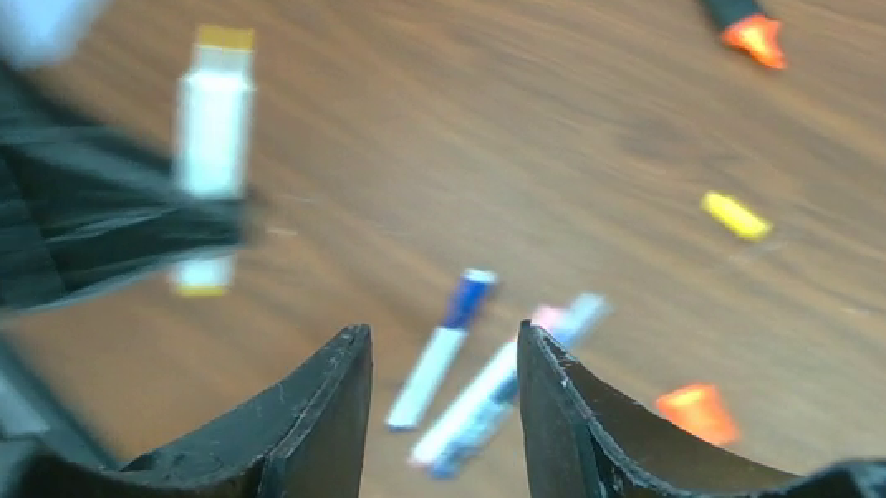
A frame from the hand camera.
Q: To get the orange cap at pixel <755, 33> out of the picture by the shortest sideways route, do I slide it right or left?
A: right
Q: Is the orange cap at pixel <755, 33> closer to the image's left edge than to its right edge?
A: no
